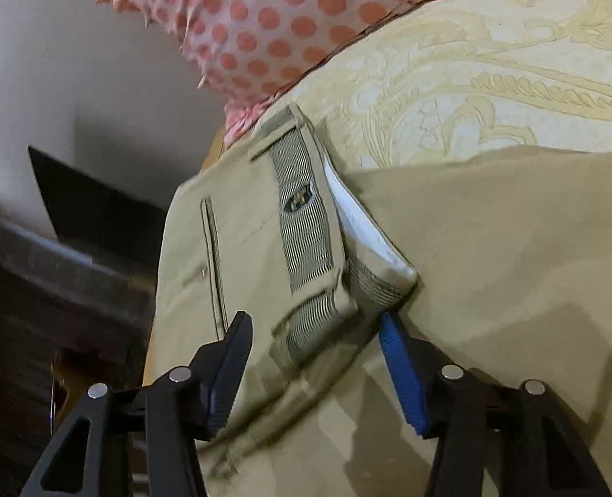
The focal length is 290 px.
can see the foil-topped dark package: false
the point at (193, 380) depth from viewpoint (centimetres): 7.5
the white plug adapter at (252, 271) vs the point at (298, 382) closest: white plug adapter not visible
pants pixel: (507, 266)
